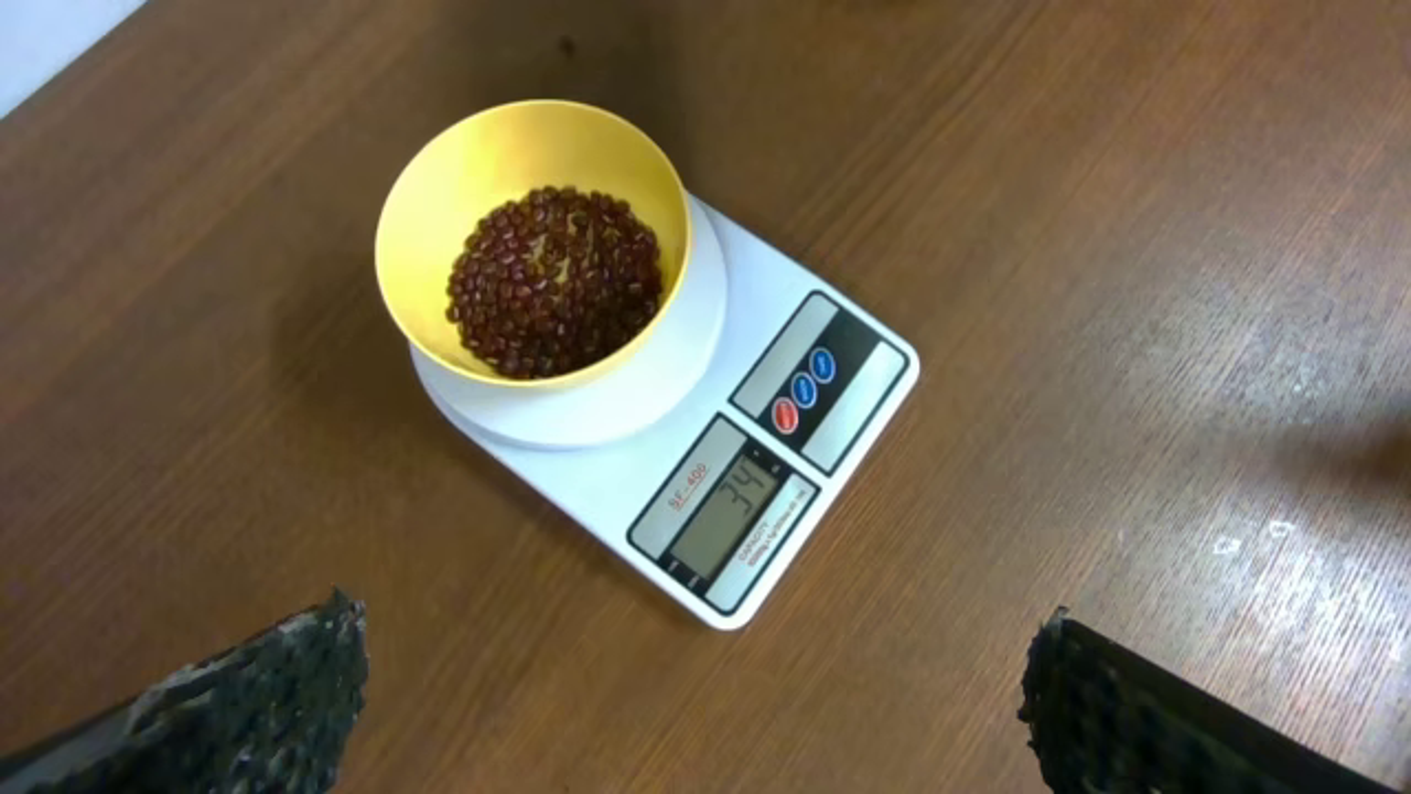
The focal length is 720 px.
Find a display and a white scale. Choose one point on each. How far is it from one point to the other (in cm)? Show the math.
Display: pixel (746, 486), depth ≈ 30.8 cm
White scale: pixel (693, 453), depth ≈ 30.9 cm
Gap in the image plane ≈ 2.7 cm
Depth gap = 30.9 - 30.8 = 0.1 cm
Distance = √(gap in the image plane² + depth gap²) = √(2.7² + 0.1²) = 2.7 cm
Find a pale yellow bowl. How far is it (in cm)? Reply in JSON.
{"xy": [545, 142], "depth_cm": 30.1}
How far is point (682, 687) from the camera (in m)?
0.302
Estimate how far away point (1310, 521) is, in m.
0.319
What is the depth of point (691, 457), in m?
0.308
